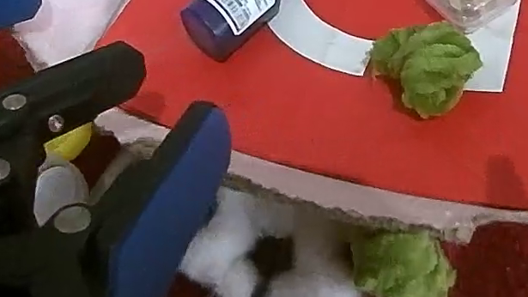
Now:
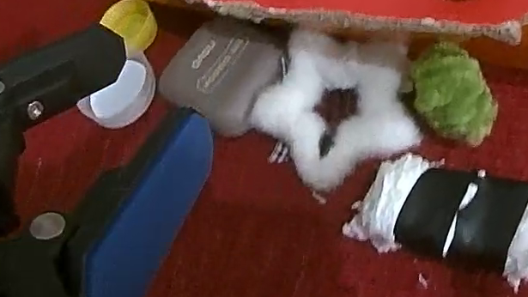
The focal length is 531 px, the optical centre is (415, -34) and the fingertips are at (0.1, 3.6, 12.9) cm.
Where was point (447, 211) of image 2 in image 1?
out of view
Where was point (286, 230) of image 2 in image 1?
out of view
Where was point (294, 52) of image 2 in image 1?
[224, 193]
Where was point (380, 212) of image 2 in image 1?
out of view
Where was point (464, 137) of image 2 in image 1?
out of view
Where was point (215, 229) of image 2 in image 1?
out of view
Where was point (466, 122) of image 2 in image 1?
out of view
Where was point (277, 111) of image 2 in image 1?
[204, 261]
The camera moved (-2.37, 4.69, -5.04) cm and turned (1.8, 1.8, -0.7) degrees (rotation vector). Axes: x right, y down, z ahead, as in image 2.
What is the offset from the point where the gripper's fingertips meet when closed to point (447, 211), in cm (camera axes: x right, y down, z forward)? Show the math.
Match in image 1: out of view, so can't triangulate
Depth ≈ 15.4 cm
Right of the camera ≈ 1.0 cm
Down from the camera ≈ 7.7 cm
Offset = (right, down, depth) − fingertips = (1.0, 7.7, 15.4) − (0.1, 3.6, 12.9) = (0.9, 4.1, 2.5) cm
Between the fingers? no
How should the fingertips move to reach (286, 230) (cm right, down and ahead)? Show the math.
Match in image 1: out of view, so can't triangulate
Depth ≈ 17.1 cm
Right of the camera ≈ -4.7 cm
Down from the camera ≈ 9.5 cm
Offset = (right, down, depth) − fingertips = (-4.7, 9.5, 17.1) − (0.1, 3.6, 12.9) = (-4.8, 5.9, 4.2) cm
Between the fingers? no
